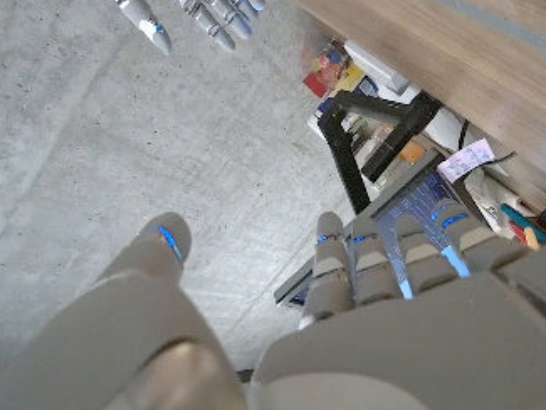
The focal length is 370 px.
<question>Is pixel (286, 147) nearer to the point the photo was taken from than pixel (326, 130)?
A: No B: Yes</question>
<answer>A</answer>
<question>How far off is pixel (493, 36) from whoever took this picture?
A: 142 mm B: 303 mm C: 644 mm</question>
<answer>B</answer>
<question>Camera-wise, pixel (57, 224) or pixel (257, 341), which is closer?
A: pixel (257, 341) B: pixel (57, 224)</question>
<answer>B</answer>
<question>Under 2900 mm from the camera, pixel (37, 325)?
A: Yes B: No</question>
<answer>A</answer>
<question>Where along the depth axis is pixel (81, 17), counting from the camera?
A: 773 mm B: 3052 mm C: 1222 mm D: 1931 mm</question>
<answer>A</answer>
